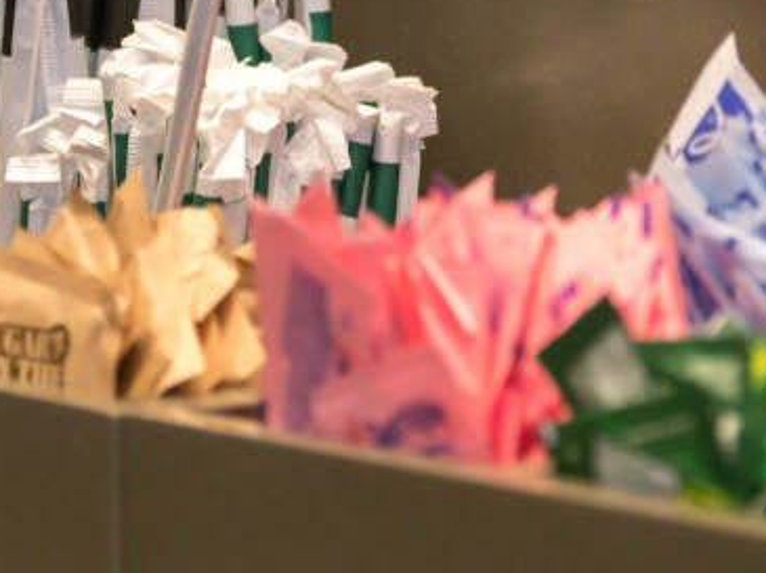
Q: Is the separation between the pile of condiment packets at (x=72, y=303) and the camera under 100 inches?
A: Yes
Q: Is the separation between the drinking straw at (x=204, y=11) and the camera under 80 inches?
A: Yes
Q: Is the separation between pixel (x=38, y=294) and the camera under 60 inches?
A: Yes
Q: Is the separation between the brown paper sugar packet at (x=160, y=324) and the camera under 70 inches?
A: Yes
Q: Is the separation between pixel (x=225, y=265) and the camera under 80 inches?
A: Yes
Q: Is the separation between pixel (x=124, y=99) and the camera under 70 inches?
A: Yes
